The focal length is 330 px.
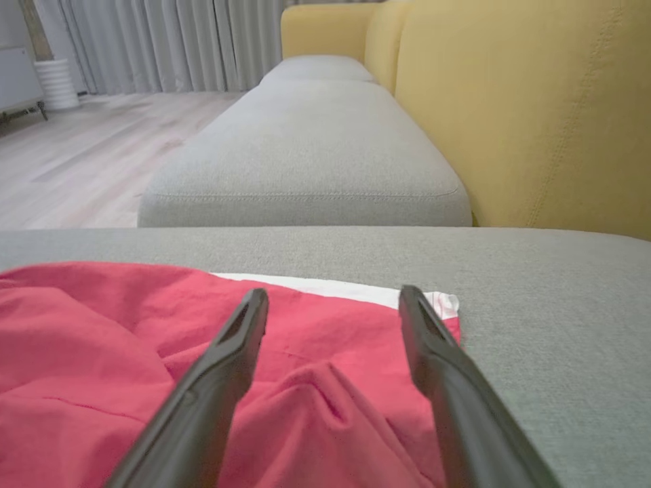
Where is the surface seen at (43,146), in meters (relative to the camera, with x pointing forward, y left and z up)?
(1.915, 1.607, 0.559)

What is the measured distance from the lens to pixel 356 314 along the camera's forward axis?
21.0cm

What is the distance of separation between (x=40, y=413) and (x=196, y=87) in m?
3.763

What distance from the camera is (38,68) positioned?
8.264 feet

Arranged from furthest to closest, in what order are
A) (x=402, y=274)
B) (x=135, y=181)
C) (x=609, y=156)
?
(x=135, y=181) → (x=609, y=156) → (x=402, y=274)

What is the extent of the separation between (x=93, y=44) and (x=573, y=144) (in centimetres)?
404.6

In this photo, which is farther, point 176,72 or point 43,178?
point 176,72

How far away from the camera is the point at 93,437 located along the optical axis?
4.68 inches

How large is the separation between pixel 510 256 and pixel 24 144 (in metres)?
2.611

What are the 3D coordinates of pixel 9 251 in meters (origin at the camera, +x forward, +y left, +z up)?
(0.313, 0.303, -0.006)

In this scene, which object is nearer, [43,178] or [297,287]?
[297,287]

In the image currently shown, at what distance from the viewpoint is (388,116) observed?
85.4 cm

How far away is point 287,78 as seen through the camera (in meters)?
1.465

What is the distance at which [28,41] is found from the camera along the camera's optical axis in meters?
2.627

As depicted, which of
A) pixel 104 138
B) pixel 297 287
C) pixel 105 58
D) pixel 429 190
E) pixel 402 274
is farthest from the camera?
pixel 105 58

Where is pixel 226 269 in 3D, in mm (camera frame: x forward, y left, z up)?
(275, 81, -21)

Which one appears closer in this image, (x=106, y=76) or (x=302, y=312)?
(x=302, y=312)

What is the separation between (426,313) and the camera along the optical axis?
92mm

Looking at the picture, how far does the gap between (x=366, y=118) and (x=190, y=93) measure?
9.985ft

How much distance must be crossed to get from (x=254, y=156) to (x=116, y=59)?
3.573 m

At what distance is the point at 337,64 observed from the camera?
1889mm

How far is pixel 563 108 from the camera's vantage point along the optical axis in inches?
16.27

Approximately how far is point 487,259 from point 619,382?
0.136 meters
